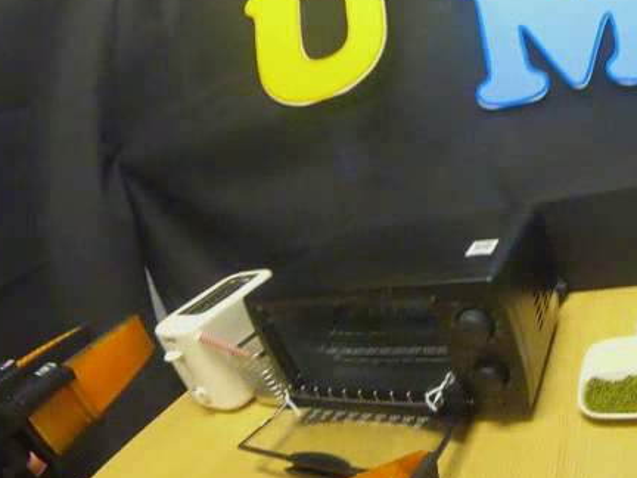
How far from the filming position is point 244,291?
0.747 meters

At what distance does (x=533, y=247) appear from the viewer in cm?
51.9

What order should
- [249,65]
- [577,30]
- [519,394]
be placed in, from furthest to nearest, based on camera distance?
[249,65]
[577,30]
[519,394]

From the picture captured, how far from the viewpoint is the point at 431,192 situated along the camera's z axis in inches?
28.80

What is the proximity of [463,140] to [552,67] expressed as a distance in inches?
7.18

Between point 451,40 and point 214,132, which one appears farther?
point 214,132

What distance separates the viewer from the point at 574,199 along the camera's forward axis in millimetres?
603

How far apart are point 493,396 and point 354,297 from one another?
0.615ft

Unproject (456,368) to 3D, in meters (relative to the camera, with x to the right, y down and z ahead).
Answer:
(0.135, 0.151, 0.455)

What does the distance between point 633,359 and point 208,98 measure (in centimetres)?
92.9

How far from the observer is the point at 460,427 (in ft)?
1.537

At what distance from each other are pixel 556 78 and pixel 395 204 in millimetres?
341

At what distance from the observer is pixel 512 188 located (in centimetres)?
65.3

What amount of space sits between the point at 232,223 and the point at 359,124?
1.214ft

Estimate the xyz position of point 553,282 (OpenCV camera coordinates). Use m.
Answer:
(0.325, 0.070, 0.595)

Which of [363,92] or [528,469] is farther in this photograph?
[363,92]

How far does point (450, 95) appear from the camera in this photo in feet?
2.184

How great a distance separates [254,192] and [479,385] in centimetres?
64.1

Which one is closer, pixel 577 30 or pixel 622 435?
pixel 622 435

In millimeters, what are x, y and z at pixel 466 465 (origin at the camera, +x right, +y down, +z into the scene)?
(125, 254, 403)

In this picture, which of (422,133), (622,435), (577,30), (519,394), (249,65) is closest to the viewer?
(622,435)

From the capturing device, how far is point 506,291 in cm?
40.5

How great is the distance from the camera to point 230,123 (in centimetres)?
92.9
